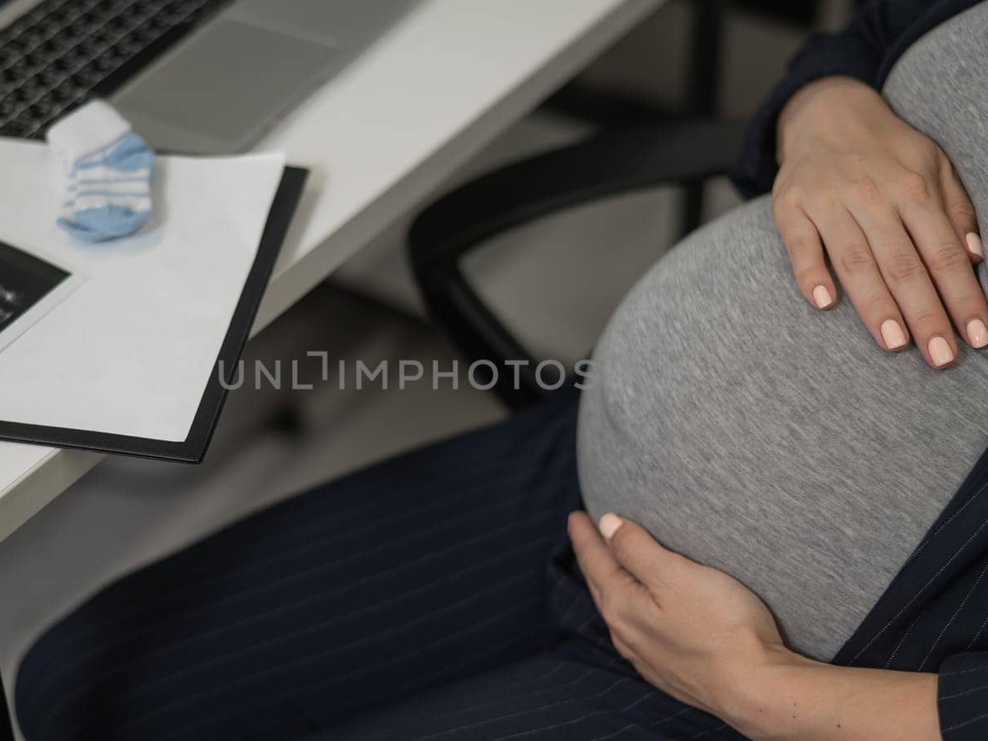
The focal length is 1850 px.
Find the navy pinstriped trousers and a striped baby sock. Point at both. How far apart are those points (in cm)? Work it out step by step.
Navy pinstriped trousers: at (365, 616), depth ≈ 99.0 cm
Striped baby sock: at (101, 173), depth ≈ 92.8 cm
Gap across the image ≈ 26.5 cm
Depth gap = 99.0 − 92.8 = 6.2 cm
Total distance = √(gap across the image² + depth gap²) = √(26.5² + 6.2²) = 27.2 cm
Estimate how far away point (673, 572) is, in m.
0.91
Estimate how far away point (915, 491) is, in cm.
87.2
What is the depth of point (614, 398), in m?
0.94
